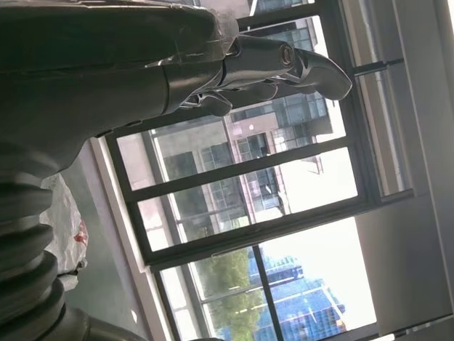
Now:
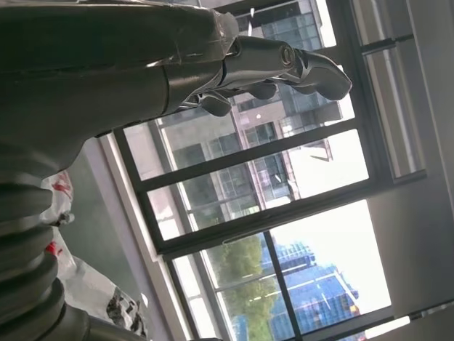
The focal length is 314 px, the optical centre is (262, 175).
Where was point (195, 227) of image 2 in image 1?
[183, 238]
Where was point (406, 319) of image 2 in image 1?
[391, 336]
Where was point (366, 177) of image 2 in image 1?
[355, 194]
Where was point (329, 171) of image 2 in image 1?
[319, 185]
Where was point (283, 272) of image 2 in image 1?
[270, 284]
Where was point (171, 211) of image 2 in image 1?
[161, 220]
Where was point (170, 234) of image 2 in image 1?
[158, 245]
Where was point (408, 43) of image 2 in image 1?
[399, 67]
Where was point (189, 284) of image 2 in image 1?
[176, 296]
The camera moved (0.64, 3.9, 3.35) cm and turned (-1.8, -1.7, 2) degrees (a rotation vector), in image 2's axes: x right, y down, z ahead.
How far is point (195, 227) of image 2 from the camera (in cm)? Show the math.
Match in image 1: (183, 238)
Lens distortion: small
Corrected for the turn = (183, 238) rotated by (1.8, 1.7, -2) degrees = (195, 230)
Parallax in y = 230 − 227 = 3 px, too small to triangulate
Depth by eye ≈ 285.4 cm
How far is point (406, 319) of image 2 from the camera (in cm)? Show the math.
Match in image 1: (391, 336)
Lens distortion: small
Corrected for the turn = (391, 336) rotated by (1.8, 1.7, -2) degrees = (405, 321)
Parallax in y = 321 − 319 = 2 px, too small to triangulate
Depth by eye ≈ 275.6 cm
